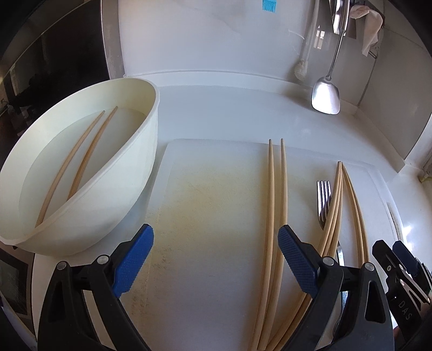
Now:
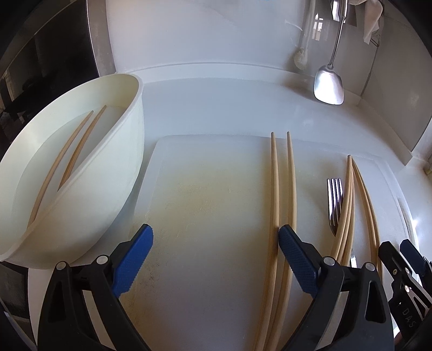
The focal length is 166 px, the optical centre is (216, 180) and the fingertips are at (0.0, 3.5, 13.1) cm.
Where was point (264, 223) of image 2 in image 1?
[261, 220]
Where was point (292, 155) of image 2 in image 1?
[285, 159]
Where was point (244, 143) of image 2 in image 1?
[245, 149]
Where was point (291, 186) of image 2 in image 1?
[285, 188]
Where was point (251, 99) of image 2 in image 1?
[253, 108]
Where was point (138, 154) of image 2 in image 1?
[152, 154]
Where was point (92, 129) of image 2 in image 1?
[104, 128]
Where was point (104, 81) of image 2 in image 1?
[117, 83]
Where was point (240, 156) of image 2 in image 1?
[241, 160]
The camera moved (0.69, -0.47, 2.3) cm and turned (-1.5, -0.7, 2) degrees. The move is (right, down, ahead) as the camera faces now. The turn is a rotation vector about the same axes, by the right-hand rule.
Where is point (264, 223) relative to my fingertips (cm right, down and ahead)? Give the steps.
Match in image 1: (261, 220)
Lens distortion: small
Corrected for the turn = (261, 220) rotated by (1.5, 0.7, -2) degrees = (264, 214)
Parallax in y = 214 - 223 = -9 px, too small to triangulate
Estimated depth ≈ 12.4 cm
Right of the camera ≈ 3.8 cm
Down from the camera ≈ 3.4 cm
Offset = (right, down, depth) - fingertips = (3.8, 3.4, 12.4) - (0.0, 3.5, 13.1) = (3.8, -0.1, -0.7) cm
Would the fingertips close on that exact spot? maybe
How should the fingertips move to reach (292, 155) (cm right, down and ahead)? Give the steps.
Match in image 1: (285, 159)
Lens distortion: small
Corrected for the turn = (285, 159) rotated by (1.5, 0.7, -2) degrees = (287, 152)
Parallax in x = 287 - 292 = -5 px, too small to triangulate
Estimated depth ≈ 16.7 cm
Right of the camera ≈ 8.4 cm
Down from the camera ≈ -2.8 cm
Offset = (right, down, depth) - fingertips = (8.4, -2.8, 16.7) - (0.0, 3.5, 13.1) = (8.4, -6.3, 3.6) cm
Would the fingertips close on that exact spot? no
